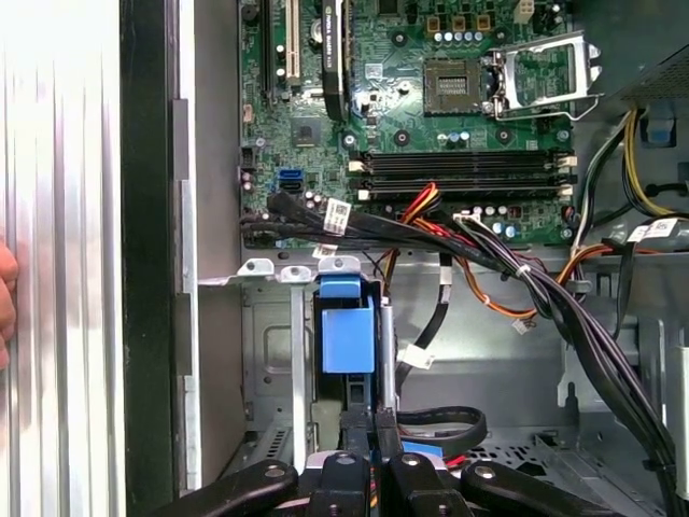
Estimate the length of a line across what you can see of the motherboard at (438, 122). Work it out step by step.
Actual size ≈ 24.1 cm
Endpoints: (241, 122), (570, 122)
Size in the image = 570 - 241 = 329 px
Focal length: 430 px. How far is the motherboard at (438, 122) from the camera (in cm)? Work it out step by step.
Distance = focal length × actual size / size in the image = 430 × 24.1 / 329 = 31.5 cm
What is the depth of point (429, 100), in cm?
31.3
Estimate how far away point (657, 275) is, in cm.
22.5
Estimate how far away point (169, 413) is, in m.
0.160
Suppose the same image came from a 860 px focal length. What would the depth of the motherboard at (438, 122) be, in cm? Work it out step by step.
Distance = focal length × actual size / size in the image = 860 × 24.1 / 329 = 63.0 cm
